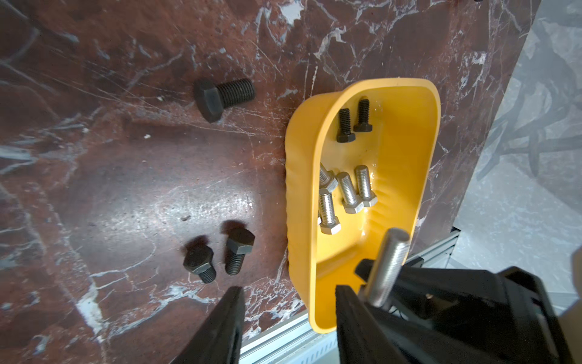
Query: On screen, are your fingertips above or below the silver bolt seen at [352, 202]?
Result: below
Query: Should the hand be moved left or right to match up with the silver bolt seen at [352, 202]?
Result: right
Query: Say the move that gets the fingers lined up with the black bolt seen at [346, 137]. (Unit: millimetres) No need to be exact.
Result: right: 59mm / up: 30mm
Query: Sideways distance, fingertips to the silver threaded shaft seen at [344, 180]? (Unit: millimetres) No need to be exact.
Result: right: 63mm
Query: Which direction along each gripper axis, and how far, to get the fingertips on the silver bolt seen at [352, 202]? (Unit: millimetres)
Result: right: 77mm / down: 47mm / forward: 150mm
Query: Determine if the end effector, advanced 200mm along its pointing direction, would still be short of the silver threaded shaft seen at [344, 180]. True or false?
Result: false
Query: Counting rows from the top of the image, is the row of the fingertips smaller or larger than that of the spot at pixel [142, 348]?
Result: smaller
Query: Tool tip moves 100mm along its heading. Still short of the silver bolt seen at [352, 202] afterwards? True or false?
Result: true
